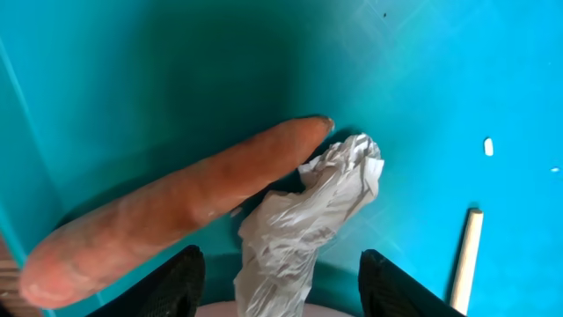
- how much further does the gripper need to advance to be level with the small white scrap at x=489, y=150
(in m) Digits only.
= 0.021
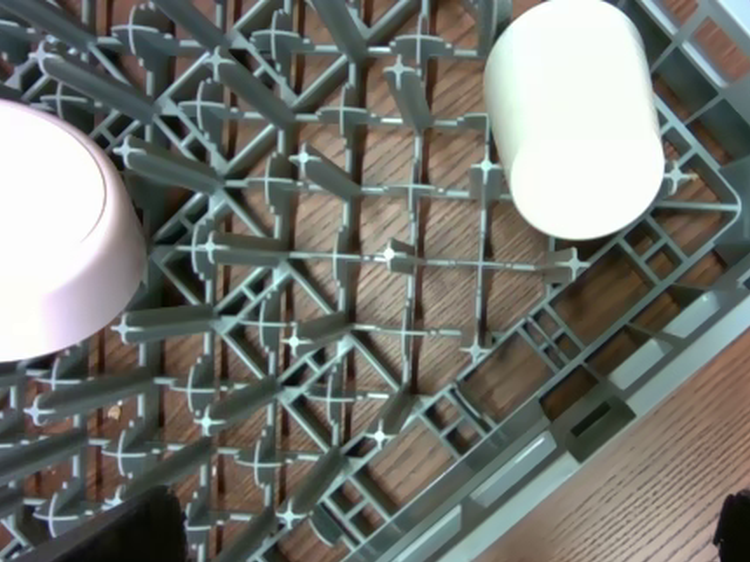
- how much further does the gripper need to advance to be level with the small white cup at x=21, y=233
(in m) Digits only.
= 0.149
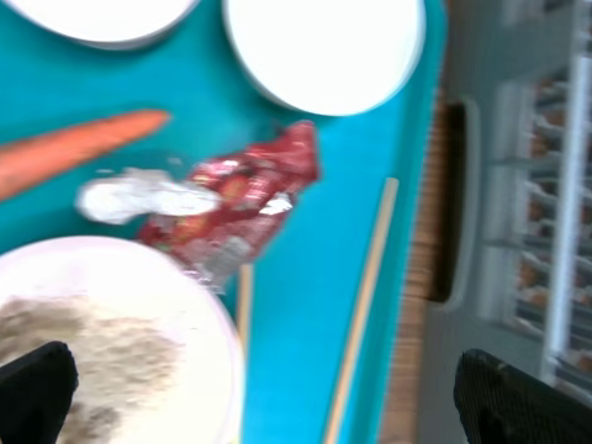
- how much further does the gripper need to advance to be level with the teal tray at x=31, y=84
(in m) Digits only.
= 0.180
